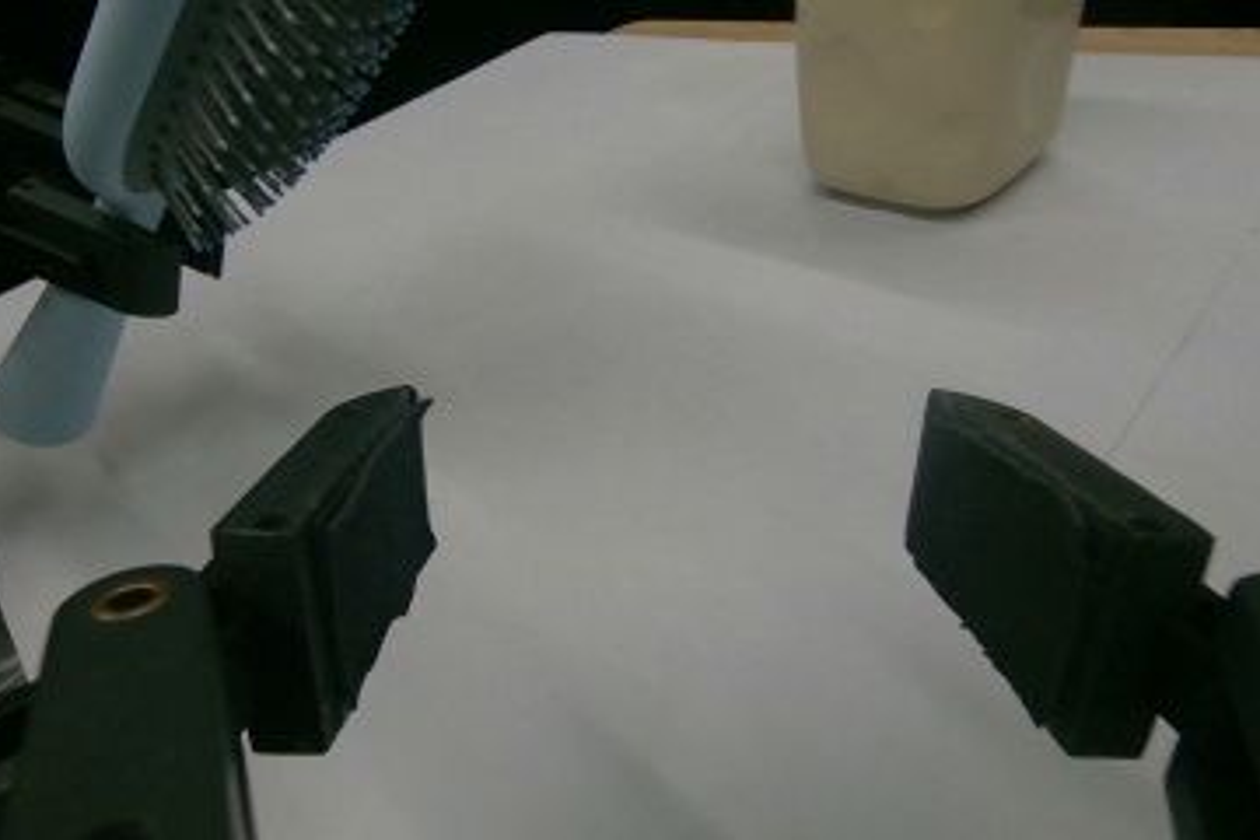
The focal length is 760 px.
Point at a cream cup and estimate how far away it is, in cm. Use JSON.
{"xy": [936, 96], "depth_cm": 25.5}
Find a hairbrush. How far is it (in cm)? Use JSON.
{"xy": [197, 106], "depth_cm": 16.2}
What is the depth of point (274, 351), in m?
0.318
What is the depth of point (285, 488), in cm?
7.4
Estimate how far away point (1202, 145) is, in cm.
28.9
